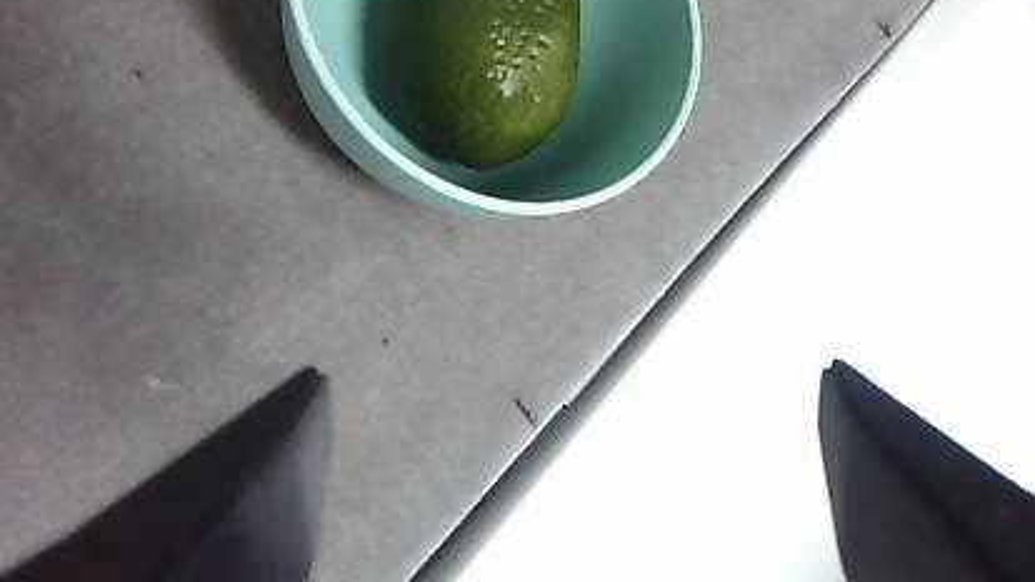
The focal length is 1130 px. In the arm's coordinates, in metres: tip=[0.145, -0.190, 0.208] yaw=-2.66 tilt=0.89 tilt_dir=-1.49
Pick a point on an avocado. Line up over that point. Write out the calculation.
Avocado: at (481, 21)
Going straight down, the gripper lands at: (247, 541)
Gap right in the picture ≈ 0.036 m
Gap up in the picture ≈ 0.128 m
Picture right, in the arm's axes = (cos(yaw), sin(yaw)) = (cos(-2.66), sin(-2.66)) = (-0.886, -0.463)
Picture up, in the arm's axes = (-sin(yaw), cos(yaw)) = (0.463, -0.886)
Move = gap right × picture right + gap up × picture up = 0.036 × (-0.886, -0.463) + 0.128 × (0.463, -0.886) = (0.027, -0.130) m
Target = tip + move = (0.145, -0.190) + (0.027, -0.130) = (0.172, -0.320) m
Length of the move = √(0.027² + (-0.130)²) = 0.133 m
Lined up before the move (within 0.02 m)? 0.133 ≥ 0.02, so no
